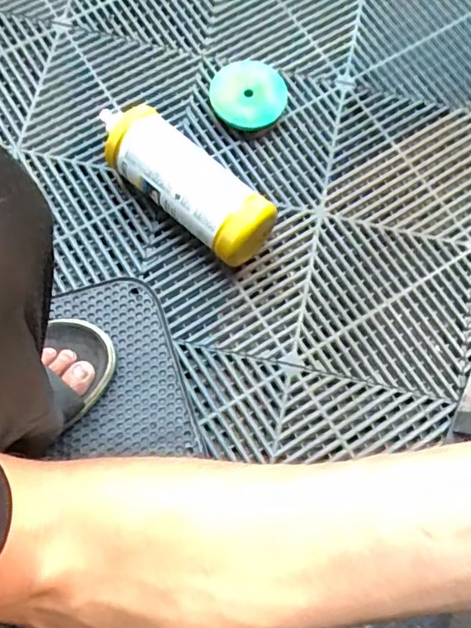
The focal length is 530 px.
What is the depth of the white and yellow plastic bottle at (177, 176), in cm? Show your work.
Opposite edges: (101, 111), (263, 247)
True span ≈ 24.5 cm
Span in the image = √((263 - 101)² + (247 - 111)²) = 212 px
Distance from the camera = focal length · true span / span in the image = 530 · 24.5 / 212 = 61.2 cm
